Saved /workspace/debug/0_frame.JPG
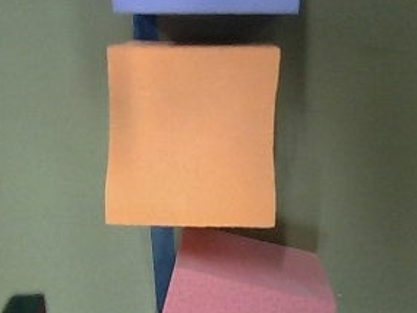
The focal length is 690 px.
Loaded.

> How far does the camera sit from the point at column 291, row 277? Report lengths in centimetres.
~26.1 cm
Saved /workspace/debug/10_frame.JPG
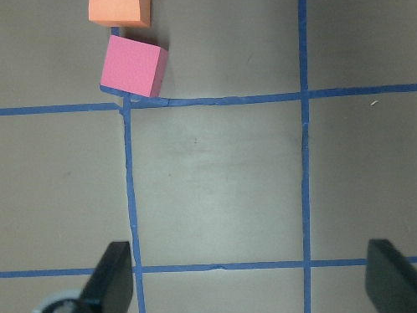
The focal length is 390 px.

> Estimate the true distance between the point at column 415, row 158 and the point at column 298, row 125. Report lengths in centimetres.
~16.2 cm
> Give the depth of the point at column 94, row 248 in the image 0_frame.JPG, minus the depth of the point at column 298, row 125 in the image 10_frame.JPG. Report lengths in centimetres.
-21.2 cm
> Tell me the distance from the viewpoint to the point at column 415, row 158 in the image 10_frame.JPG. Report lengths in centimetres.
~51.1 cm
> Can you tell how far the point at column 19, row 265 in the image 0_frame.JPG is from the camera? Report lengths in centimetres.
~30.4 cm
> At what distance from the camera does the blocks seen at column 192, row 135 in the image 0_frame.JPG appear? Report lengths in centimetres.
~22.6 cm
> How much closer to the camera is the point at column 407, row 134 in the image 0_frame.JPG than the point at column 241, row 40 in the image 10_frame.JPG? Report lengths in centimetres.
21.2 cm
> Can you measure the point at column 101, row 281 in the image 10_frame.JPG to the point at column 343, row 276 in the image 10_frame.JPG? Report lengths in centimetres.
~50.9 cm
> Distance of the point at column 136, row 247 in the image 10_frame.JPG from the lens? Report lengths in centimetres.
~56.5 cm
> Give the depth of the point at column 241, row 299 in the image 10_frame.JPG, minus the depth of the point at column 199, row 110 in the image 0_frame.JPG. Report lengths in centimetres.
34.6 cm
